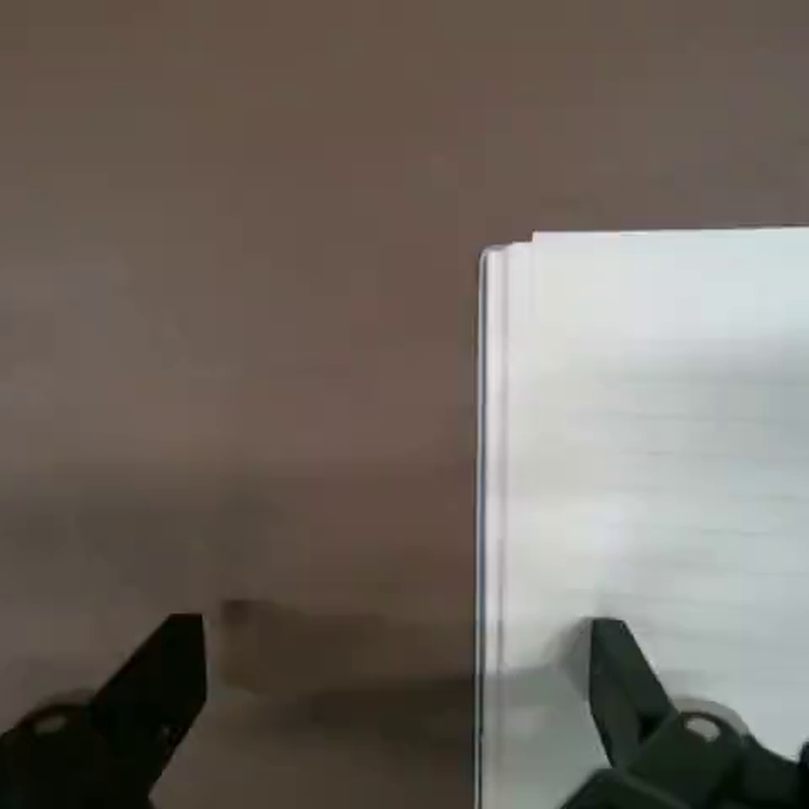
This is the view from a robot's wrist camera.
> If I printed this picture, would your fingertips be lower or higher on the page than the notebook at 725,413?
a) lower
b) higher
a) lower
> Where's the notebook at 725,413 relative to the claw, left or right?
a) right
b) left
a) right
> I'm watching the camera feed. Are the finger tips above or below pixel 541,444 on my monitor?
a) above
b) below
b) below
